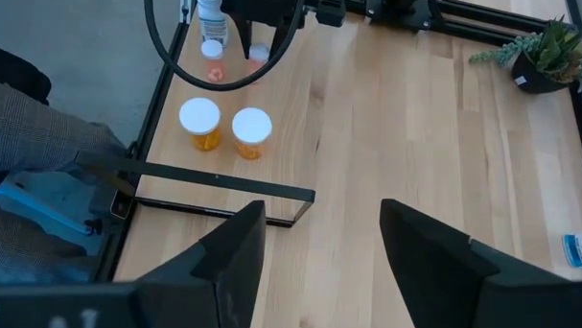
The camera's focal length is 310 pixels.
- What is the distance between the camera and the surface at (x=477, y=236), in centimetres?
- ~46.6 cm
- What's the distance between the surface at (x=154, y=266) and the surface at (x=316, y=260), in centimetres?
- ~21.2 cm
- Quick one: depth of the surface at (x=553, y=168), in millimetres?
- ~524 mm
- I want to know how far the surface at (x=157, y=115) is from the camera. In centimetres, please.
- ~46.0 cm
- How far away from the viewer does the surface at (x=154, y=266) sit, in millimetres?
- ~398 mm
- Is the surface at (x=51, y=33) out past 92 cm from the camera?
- yes
